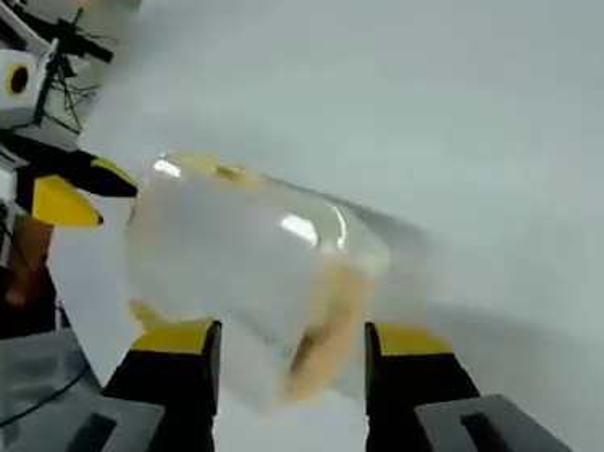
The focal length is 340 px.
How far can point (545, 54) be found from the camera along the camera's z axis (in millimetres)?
152

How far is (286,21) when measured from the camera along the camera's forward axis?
0.292m

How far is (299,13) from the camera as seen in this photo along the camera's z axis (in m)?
0.285

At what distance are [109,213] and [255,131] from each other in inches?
11.76

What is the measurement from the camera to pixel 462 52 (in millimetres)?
187

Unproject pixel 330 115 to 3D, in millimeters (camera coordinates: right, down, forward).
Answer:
(22, -81, 243)

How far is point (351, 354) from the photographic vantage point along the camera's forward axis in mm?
202

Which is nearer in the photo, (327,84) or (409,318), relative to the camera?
(409,318)

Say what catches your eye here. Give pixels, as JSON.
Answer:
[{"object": "container", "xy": [241, 262]}]

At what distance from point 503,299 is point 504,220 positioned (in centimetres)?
4.2

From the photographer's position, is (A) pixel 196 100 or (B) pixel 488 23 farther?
(A) pixel 196 100

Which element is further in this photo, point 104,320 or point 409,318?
point 104,320

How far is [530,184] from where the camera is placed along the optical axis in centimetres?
15.5

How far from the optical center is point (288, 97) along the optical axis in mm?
271

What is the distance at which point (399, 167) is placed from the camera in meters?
0.205

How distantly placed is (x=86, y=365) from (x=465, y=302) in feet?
1.830

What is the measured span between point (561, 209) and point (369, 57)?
17.2 cm

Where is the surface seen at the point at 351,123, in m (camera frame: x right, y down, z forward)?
(0.035, -0.071, 0.231)
